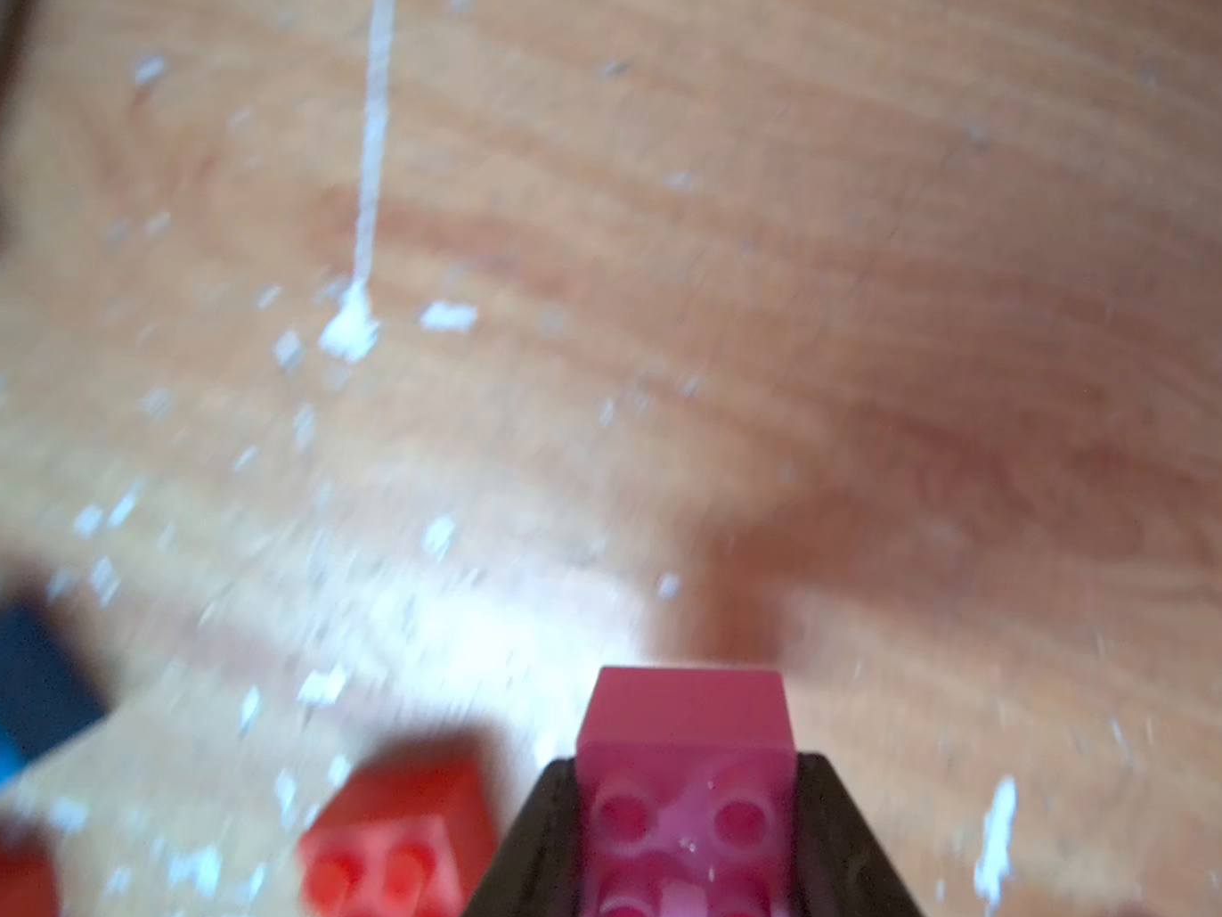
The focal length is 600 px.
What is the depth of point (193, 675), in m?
0.14
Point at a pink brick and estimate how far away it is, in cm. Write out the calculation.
Location: (684, 749)
Edges: (584, 808), (792, 816)
Apparent span = sqrt((792 - 584)^2 + (816 - 808)^2) = 208 px
True span: about 2.7 cm
Distance = focal length * true span / apparent span = 600 * 2.7 / 208 = 7.8 cm
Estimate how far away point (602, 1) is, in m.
0.11
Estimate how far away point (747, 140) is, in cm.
11.3
